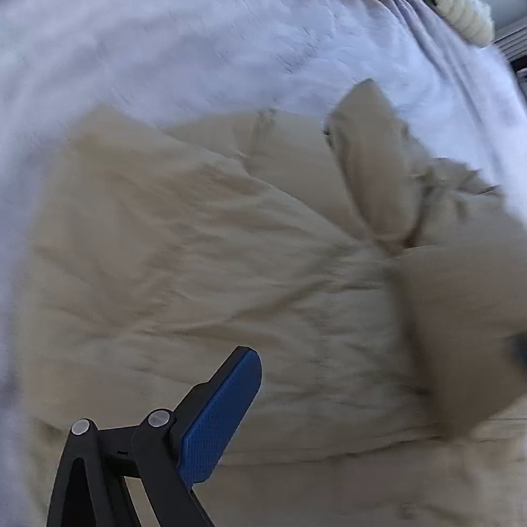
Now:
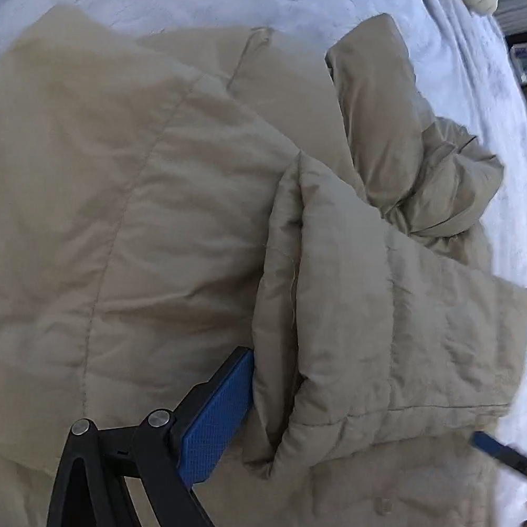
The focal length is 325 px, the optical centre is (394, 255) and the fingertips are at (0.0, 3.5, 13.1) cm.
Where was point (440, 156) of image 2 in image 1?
[435, 196]
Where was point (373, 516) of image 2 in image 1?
[397, 520]
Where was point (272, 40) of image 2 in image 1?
[276, 120]
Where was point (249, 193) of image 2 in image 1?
[272, 244]
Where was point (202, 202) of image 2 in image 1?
[236, 253]
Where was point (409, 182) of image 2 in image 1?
[410, 223]
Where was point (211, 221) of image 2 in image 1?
[243, 267]
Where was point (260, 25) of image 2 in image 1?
[265, 106]
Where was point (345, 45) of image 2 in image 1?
[338, 114]
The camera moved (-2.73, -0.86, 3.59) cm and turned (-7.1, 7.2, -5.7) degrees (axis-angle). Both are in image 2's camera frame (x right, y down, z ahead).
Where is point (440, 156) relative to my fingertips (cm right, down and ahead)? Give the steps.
Match in image 1: (435, 196)
Lens distortion: small
Corrected for the turn = (435, 196) rotated by (7.1, -7.2, 5.7) degrees = (402, 156)
Shift in x = 402 − 440 = -38 px
Pixels from centre = 402 − 394 = 8 px
Depth = (focal length × move right − pixels from centre × move ahead) ÷ shift = (325 × (-2.73) − 8 × 3.59) ÷ (-38) = (-887.25 − 28.72) ÷ (-38) = -915.97 ÷ (-38) = 24.1 cm
Right of the camera ≈ 3.5 cm
Down from the camera ≈ -7.6 cm
From the fingertips = (right, down, depth) − fingertips = (3.5, -7.6, 24.1) − (0.0, 3.5, 13.1) = (3.5, -11.1, 11.0) cm
Would closing now pinch that exact spot? no
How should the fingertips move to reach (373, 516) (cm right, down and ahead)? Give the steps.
Match in image 1: (397, 520)
Lens distortion: large, but it has little effect on this depth
Corrected for the turn = (397, 520) rotated by (7.1, -7.2, 5.7) degrees = (335, 458)
Shift in y = 458 − 516 = -58 px
Pixels from centre = 458 − 255 = 203 px
Depth = (focal length × move down − pixels from centre × move ahead) ÷ shift = (325 × (-0.86) − 203 × 3.59) ÷ (-58) = (-279.5 − 728.77) ÷ (-58) = -1008.27 ÷ (-58) = 17.4 cm
Right of the camera ≈ -1.4 cm
Down from the camera ≈ 18.5 cm
From the fingertips = (right, down, depth) − fingertips = (-1.4, 18.5, 17.4) − (0.0, 3.5, 13.1) = (-1.4, 15.0, 4.3) cm
Would closing now pinch that exact spot? no
